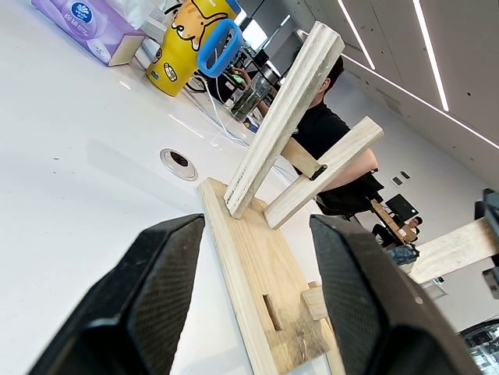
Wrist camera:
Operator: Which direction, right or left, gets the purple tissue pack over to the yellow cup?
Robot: right
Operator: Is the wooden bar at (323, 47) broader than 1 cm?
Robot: yes
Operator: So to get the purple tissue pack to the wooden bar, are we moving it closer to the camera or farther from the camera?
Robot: closer
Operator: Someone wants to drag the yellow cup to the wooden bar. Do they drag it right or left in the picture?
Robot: right
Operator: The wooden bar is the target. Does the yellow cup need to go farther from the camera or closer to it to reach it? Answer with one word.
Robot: closer
